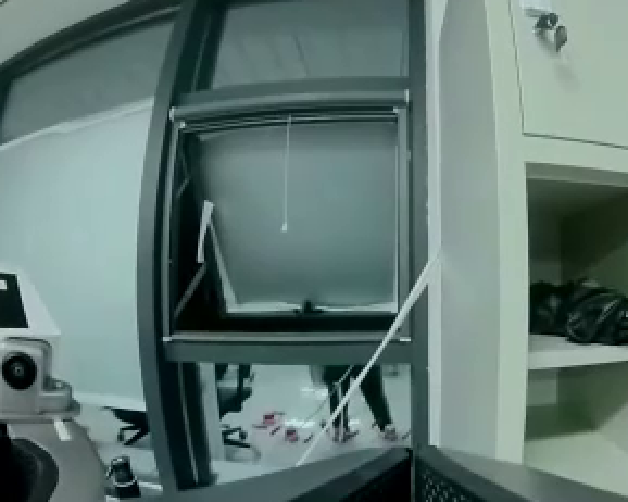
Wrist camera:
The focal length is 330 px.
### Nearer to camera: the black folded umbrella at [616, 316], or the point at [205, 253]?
black folded umbrella at [616, 316]

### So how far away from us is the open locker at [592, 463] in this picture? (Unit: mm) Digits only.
321

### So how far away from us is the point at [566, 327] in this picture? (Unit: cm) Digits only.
34.9

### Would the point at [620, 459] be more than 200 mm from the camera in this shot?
Yes

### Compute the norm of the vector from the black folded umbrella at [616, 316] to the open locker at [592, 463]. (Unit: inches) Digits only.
10.7

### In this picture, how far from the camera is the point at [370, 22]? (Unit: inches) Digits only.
50.1

